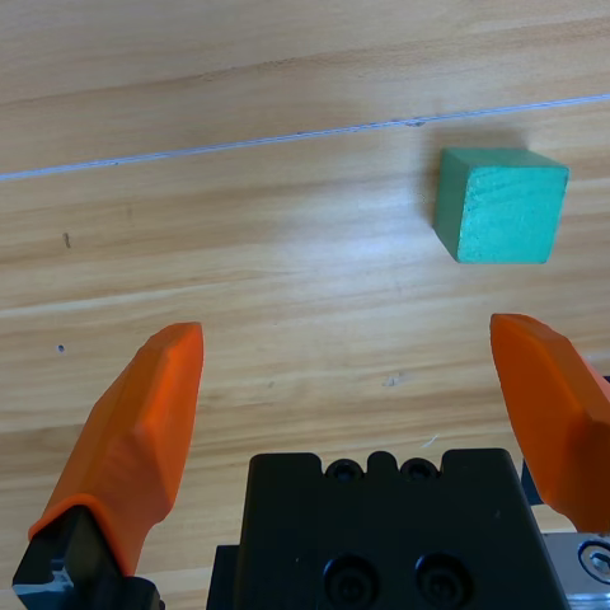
How wide is the teal-green cube from the gripper's point of view?
Answer:
roughly 2.0 inches
